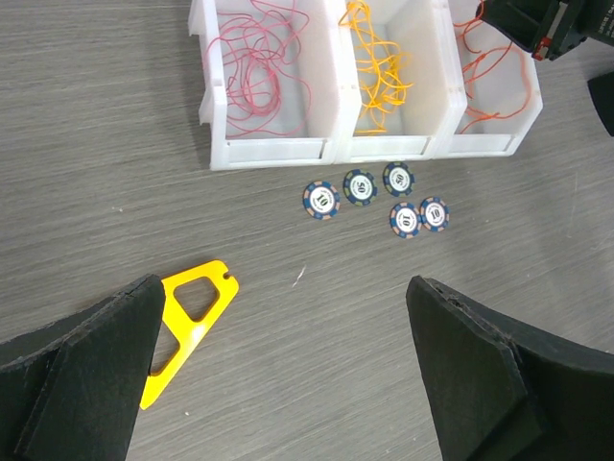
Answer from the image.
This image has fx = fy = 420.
Question: Based on this photo, what's the distance between the spot at (381, 172) and the spot at (242, 315)? Measure in cm. Answer in a sentence.
Answer: Taking depth into account, the spot at (381, 172) and the spot at (242, 315) are 21.8 centimeters apart.

Question: How far does the camera sit from the spot at (242, 315)? Measure in cm. Answer in a sentence.
Answer: The spot at (242, 315) has a depth from the camera of 38.8 centimeters.

Question: What is the depth separation between the spot at (3, 346) and the spot at (389, 333), the farther of the two? Measure in cm. Answer in a sentence.
Answer: The spot at (389, 333) is more remote from the camera than the spot at (3, 346) by 36.1 centimeters.

Question: Tell which is farther away: the spot at (271, 223) or the spot at (67, 310). Answer in a sentence.
Answer: Measured from the camera, the farther of the spot at (271, 223) and the spot at (67, 310) is the spot at (271, 223).

